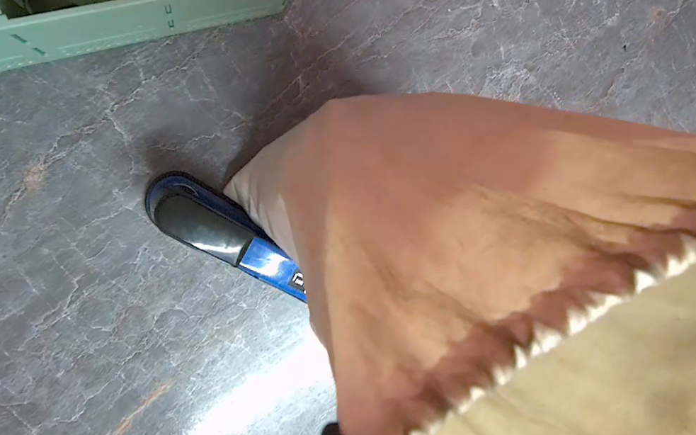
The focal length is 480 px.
**Question:** Give me the range from the camera to the blue stapler. Round it.
**Answer:** Roughly 12 inches.

**Question:** camera to the spot at (659,219) distance pls
Round it.
**Answer:** Roughly 4 inches.

